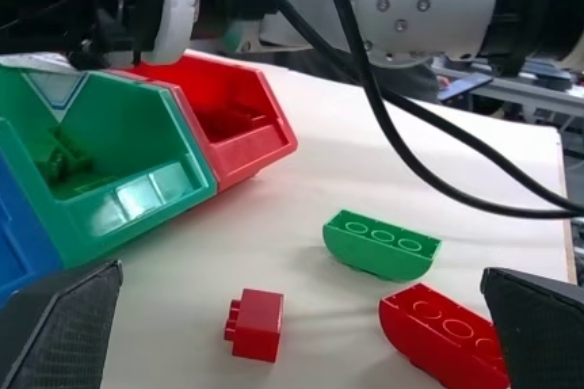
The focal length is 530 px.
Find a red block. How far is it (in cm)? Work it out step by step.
Location: (252, 331)
Endpoints: (227, 320), (280, 328)
Size in the image = √((280 − 227)² + (328 − 320)²) = 54 px
True size ≈ 2.4 cm
Distance from the camera = focal length × true size ÷ size in the image = 530 × 2.4 ÷ 54 = 23.6 cm
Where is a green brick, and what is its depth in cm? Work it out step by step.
Location: (390, 252)
Endpoints: (322, 231), (431, 265)
Size in the image = √((431 − 322)² + (265 − 231)²) = 114 px
True size ≈ 6.2 cm
Distance from the camera = focal length × true size ÷ size in the image = 530 × 6.2 ÷ 114 = 28.8 cm
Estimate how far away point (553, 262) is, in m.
0.35
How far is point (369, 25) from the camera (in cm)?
22.5
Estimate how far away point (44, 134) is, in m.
0.34
